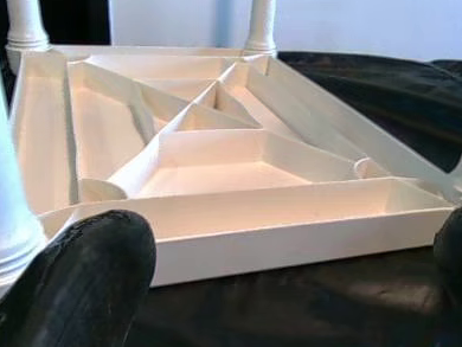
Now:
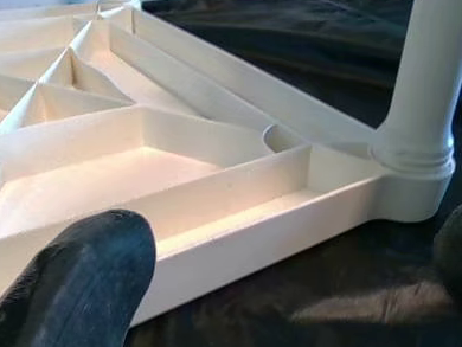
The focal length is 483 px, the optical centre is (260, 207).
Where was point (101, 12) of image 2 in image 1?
[244, 56]
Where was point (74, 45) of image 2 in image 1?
[221, 79]
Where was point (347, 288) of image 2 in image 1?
[399, 284]
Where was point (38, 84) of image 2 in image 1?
[192, 104]
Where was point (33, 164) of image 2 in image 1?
[181, 158]
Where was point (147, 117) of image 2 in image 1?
[268, 139]
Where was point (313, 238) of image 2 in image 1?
[380, 246]
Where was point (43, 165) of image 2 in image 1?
[187, 160]
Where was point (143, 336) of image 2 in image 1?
[241, 284]
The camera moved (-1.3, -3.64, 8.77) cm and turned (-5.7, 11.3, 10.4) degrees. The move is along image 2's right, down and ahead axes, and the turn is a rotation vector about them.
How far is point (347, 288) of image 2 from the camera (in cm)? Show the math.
Match in image 1: (399, 284)
Lens distortion: small
Corrected for the turn = (399, 284) rotated by (5.7, -11.3, -10.4) degrees = (307, 217)
Shift in y = 217 - 288 = -71 px
Pixels from centre = 217 - 207 = 10 px
Depth = (focal length * move down - pixels from centre * move ahead) / shift = (483 * (-3.64) - 10 * 8.77) / (-71) = (-1758.12 - 87.7) / (-71) = -1845.82 / (-71) = 26.0 cm
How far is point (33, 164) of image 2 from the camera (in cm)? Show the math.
Match in image 1: (181, 158)
Lens distortion: small
Corrected for the turn = (181, 158) rotated by (5.7, -11.3, -10.4) degrees = (64, 130)
Shift in y = 130 - 164 = -34 px
Pixels from centre = 130 - 207 = -77 px
Depth = (focal length * move down - pixels from centre * move ahead) / shift = (483 * (-3.64) - (-77) * 8.77) / (-34) = (-1758.12 - (-675.29)) / (-34) = -1082.83 / (-34) = 31.8 cm
